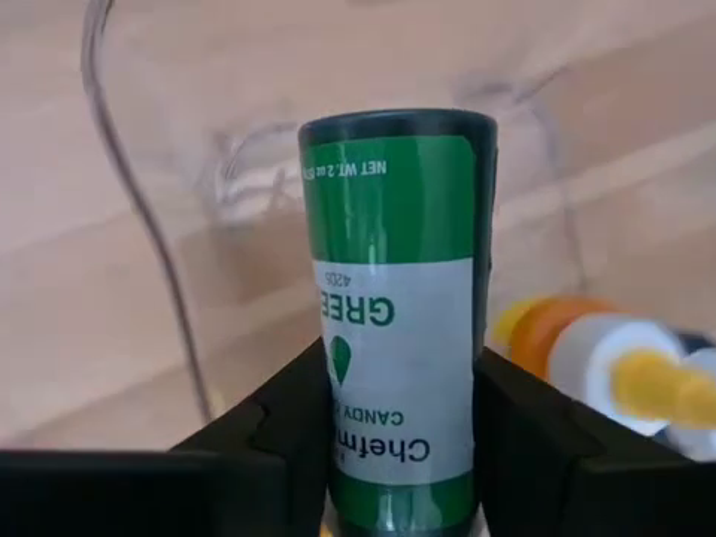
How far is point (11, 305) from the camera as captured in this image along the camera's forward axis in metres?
0.168

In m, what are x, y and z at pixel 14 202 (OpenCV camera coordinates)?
(-0.122, -0.023, 0.167)

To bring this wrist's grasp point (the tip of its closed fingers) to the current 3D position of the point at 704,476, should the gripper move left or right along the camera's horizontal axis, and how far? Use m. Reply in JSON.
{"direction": "right", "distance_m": 0.020}

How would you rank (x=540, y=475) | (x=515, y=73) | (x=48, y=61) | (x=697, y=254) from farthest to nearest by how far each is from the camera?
1. (x=697, y=254)
2. (x=515, y=73)
3. (x=48, y=61)
4. (x=540, y=475)

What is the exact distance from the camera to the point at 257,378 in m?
0.188

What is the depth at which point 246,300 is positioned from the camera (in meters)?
0.186

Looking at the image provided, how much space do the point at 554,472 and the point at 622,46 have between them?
222 millimetres

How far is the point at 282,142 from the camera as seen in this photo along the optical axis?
0.614ft

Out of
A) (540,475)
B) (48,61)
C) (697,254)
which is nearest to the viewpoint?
(540,475)

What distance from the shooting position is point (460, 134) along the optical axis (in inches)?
2.86

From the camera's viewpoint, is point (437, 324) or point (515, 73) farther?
point (515, 73)

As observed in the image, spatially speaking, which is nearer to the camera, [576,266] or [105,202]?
[105,202]

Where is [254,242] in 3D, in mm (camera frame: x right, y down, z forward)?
(-40, -10, 186)

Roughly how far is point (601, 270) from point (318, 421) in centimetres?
18.7

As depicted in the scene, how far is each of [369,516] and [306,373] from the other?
0.083 feet

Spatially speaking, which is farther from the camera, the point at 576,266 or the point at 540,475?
the point at 576,266

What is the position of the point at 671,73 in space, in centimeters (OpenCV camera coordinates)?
(14.5, -9.0, 22.5)

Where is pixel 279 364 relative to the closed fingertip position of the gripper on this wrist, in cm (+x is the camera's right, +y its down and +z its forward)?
(-3.9, 1.8, 8.0)

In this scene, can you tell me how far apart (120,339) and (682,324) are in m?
0.248

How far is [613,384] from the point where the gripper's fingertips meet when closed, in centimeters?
5.5

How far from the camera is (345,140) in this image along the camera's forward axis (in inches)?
2.85

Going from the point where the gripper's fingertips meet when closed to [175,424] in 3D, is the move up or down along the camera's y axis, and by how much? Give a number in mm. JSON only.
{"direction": "down", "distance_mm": 39}

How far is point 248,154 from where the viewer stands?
18.5 centimetres

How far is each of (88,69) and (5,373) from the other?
11.3 centimetres

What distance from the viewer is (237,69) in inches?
7.19

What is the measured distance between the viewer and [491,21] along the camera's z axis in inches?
8.05

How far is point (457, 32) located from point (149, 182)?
138 mm
